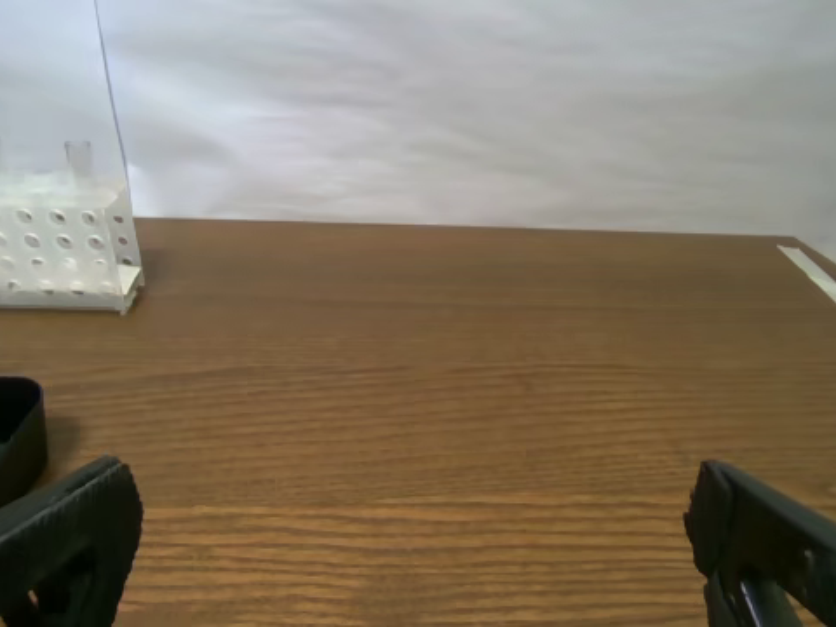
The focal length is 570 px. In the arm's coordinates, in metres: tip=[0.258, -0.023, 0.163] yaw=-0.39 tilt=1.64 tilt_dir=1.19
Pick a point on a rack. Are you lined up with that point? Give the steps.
Rack: pixel (2, 241)
Going straight down, the gripper lands: below the picture
Error right in the picture ≈ -0.318 m
Error up in the picture ≈ 0.294 m
Picture right, in the arm's axes = (cos(yaw), sin(yaw)) = (cos(-0.39), sin(-0.39)) = (0.925, -0.380)
Picture up, in the arm's axes = (-sin(yaw), cos(yaw)) = (0.380, 0.925)
Move = error right · picture right + error up · picture up = -0.318 · (0.925, -0.380) + 0.294 · (0.380, 0.925) = (-0.182, 0.393) m
Target = tip + move = (0.258, -0.023) + (-0.182, 0.393) = (0.076, 0.370) m
Length of the move = √((-0.182)² + 0.393²) = 0.433 m
Lined up (within 0.02 m)? 0.433 ≥ 0.02, so no
